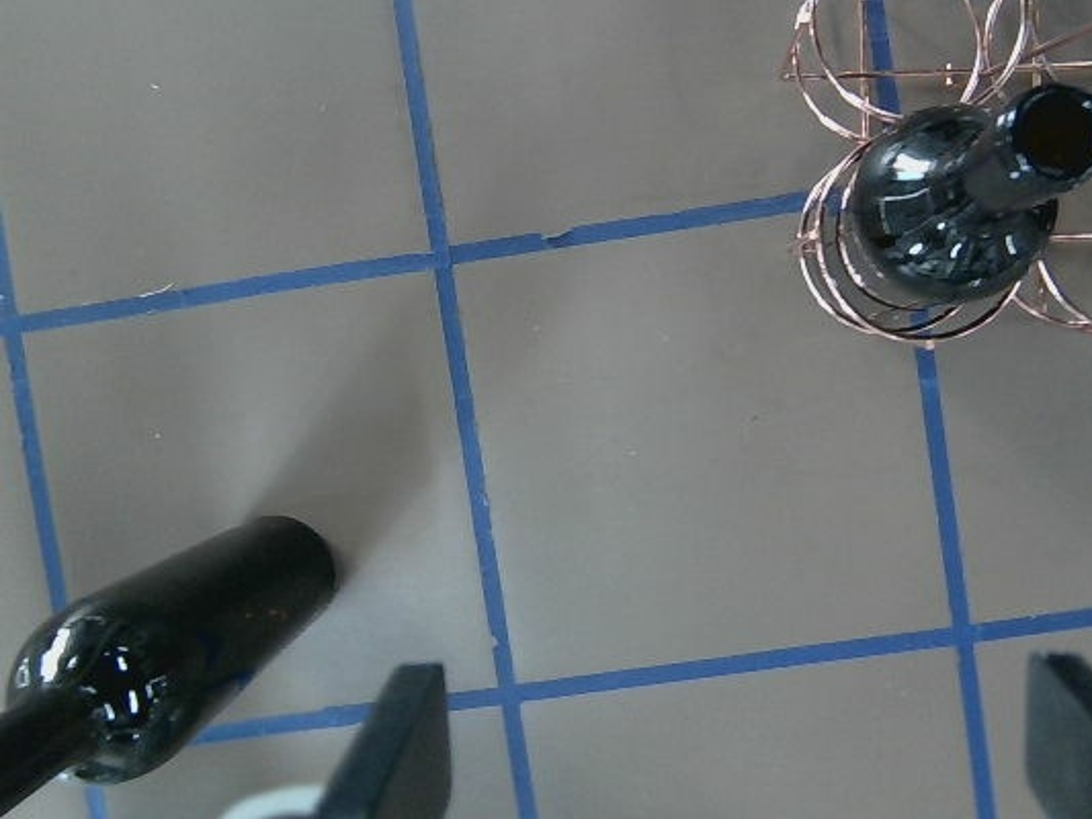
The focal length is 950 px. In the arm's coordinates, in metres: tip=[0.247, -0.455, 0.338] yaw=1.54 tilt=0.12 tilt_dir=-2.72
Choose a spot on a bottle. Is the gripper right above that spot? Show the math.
Bottle: at (126, 674)
Going straight down, the gripper lands at: (718, 444)
Gap right in the picture: about -0.222 m
Gap up in the picture: about -0.065 m
Picture right, in the arm's axes = (cos(yaw), sin(yaw)) = (cos(1.54), sin(1.54)) = (0.031, 1.000)
Picture up, in the arm's axes = (-sin(yaw), cos(yaw)) = (-1.000, 0.031)
Move = gap right * picture right + gap up * picture up = -0.222 * (0.031, 1.000) + (-0.065) * (-1.000, 0.031) = (0.058, -0.224) m
New position = tip + move = (0.247, -0.455) + (0.058, -0.224) = (0.305, -0.679) m
Distance to move = sqrt(0.058^2 + (-0.224)^2) = 0.231 m
Lined up (within 0.02 m)? 0.231 >= 0.02, so no
